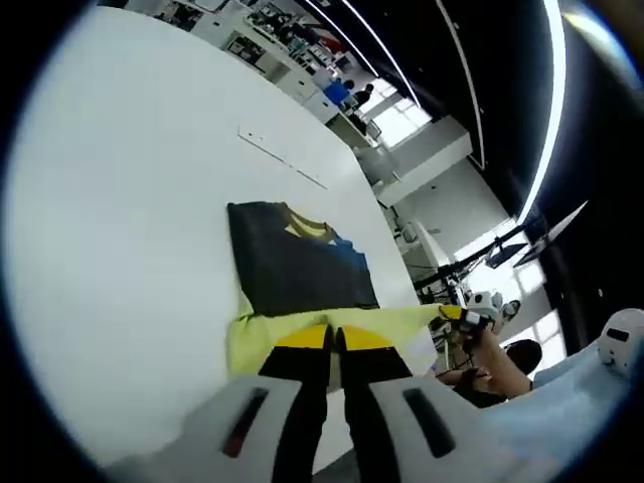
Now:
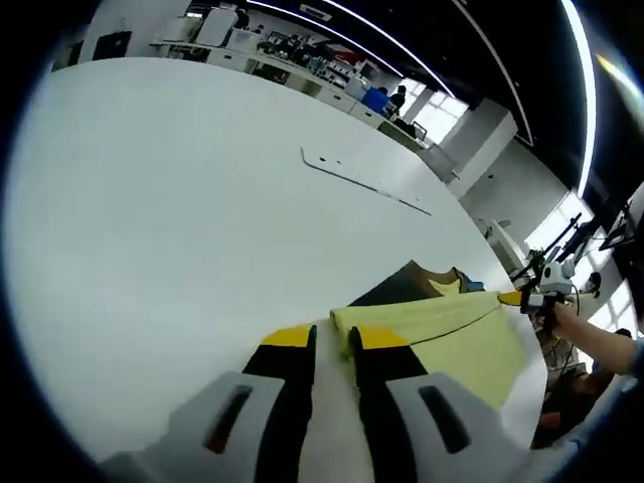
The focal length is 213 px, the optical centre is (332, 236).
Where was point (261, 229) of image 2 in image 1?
[202, 163]
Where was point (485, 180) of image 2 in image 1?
[427, 189]
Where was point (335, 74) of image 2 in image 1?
[313, 58]
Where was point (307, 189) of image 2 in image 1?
[232, 150]
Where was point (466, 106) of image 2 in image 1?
[429, 118]
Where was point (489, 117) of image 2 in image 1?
[446, 132]
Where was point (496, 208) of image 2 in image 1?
[431, 217]
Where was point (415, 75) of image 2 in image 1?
[389, 78]
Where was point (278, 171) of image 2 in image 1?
[219, 137]
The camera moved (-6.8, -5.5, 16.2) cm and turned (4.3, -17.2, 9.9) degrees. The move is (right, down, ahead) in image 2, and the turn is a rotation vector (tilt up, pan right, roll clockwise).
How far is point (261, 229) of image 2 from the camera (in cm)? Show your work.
Same point in image 1: (202, 163)
Lens distortion: too large to triangulate
Depth ≈ 15.5 cm
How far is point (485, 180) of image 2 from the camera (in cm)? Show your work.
Same point in image 1: (427, 189)
Lens distortion: too large to triangulate
Depth ≈ 385.5 cm
